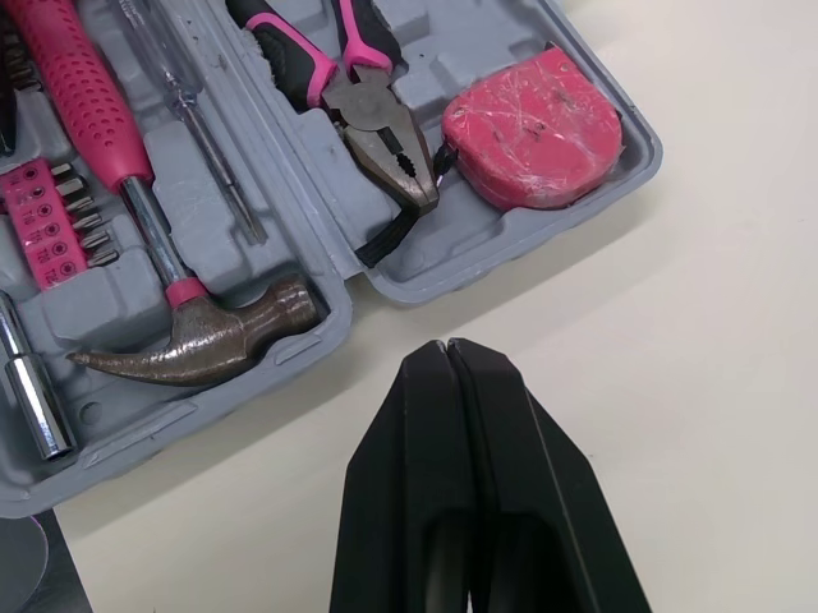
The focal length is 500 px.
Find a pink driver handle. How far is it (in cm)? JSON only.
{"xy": [97, 120], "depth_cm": 17.2}
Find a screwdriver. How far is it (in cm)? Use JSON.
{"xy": [162, 58], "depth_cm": 18.4}
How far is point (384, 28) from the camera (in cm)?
19.0
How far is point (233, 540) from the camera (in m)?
0.156
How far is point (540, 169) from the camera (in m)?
0.166
